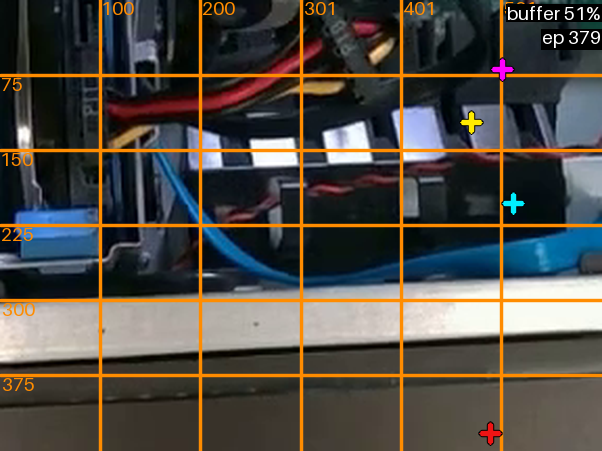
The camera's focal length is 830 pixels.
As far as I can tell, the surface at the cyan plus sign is 24.3 cm from the camera.
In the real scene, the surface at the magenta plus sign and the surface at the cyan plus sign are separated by 4.0 cm, point to point.
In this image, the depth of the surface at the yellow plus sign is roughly 24.8 cm.
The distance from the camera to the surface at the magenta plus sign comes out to 25.2 cm.
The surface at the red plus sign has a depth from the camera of 15.8 cm.
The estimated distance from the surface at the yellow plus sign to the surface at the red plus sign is 11.3 cm.
